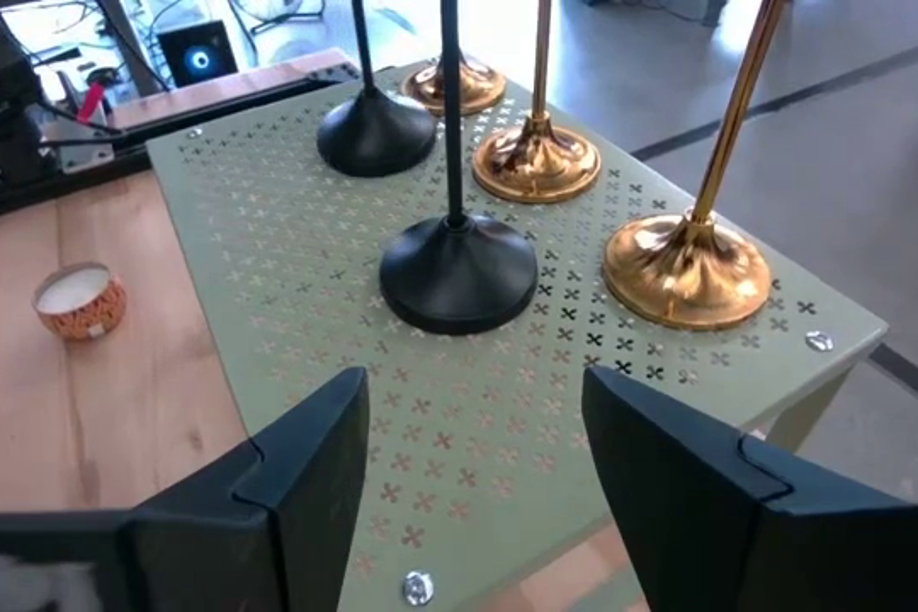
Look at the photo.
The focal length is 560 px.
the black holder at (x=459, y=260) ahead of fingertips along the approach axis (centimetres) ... 11.6
